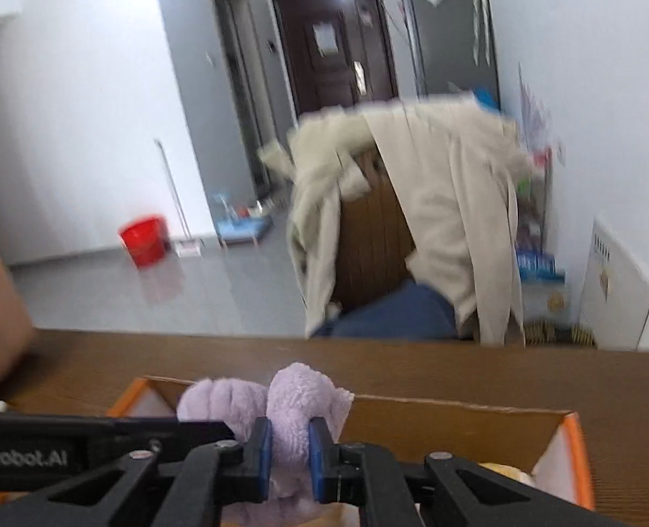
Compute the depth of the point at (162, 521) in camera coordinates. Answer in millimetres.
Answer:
53 mm
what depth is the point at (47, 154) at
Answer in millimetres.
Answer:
2599 mm
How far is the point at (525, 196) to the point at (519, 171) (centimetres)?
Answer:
97.0 cm
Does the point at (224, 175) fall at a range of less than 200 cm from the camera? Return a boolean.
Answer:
False
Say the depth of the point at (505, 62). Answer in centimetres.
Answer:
196.4 cm
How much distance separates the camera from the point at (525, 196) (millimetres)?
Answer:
1561 mm
